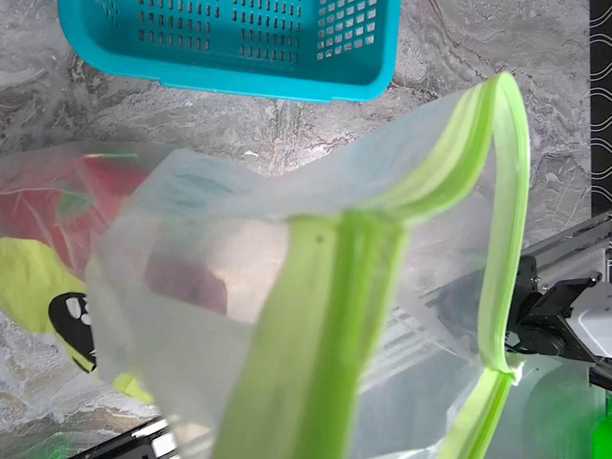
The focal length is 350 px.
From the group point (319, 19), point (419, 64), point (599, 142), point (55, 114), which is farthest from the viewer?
point (599, 142)

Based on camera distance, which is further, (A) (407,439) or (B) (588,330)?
(B) (588,330)

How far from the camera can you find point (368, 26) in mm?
326

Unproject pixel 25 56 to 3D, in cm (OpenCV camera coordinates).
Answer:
(-24.5, -14.1, 26.9)

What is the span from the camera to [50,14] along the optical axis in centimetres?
27.2

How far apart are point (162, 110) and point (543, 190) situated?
591 millimetres

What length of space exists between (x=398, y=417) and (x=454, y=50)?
42.4 centimetres

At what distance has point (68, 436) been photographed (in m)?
0.34

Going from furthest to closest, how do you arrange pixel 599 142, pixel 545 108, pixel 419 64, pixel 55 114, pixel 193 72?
pixel 599 142, pixel 545 108, pixel 419 64, pixel 55 114, pixel 193 72

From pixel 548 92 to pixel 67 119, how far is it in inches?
26.05

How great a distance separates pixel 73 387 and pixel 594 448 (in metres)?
0.97

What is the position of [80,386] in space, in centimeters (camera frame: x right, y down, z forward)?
(-23.0, 14.9, 33.5)

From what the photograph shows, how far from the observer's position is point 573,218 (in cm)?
65.0

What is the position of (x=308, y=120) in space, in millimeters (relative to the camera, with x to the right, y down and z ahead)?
(1, -120, 401)

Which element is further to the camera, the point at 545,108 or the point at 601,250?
the point at 601,250

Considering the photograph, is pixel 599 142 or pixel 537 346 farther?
pixel 599 142

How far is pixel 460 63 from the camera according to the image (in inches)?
19.16

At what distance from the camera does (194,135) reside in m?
0.35

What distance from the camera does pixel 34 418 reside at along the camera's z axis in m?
0.32

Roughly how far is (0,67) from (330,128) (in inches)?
12.90

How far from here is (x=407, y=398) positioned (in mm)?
328

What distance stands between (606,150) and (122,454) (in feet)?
2.79

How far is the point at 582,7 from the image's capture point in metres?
0.58
